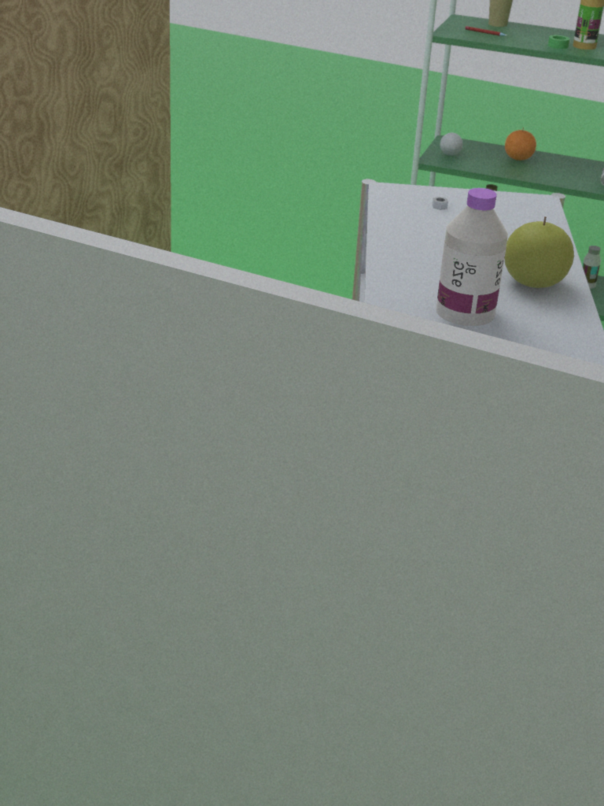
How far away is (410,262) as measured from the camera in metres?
1.400

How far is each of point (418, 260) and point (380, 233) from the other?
8.8 cm

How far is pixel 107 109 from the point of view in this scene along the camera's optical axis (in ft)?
5.603

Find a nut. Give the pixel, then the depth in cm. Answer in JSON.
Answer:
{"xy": [440, 203], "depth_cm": 154.2}

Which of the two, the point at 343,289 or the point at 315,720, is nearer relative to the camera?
the point at 315,720

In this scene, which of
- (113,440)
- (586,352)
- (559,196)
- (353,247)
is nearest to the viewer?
(113,440)

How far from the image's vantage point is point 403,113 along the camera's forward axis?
207.76 inches

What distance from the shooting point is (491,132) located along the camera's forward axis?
5117mm

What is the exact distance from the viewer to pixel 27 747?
3.634 ft

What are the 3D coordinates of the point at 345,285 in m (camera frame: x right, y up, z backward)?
(0.140, 0.378, -3.744)

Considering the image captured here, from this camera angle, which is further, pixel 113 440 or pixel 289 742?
pixel 289 742

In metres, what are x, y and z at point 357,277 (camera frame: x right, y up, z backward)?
(0.080, 0.182, -1.688)

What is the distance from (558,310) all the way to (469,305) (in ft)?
0.404

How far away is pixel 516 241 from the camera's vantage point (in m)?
1.328

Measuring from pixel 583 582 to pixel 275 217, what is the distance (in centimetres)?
354.1

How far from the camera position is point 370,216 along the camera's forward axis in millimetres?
1516

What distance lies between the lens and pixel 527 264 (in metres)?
1.319

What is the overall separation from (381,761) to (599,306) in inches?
88.52
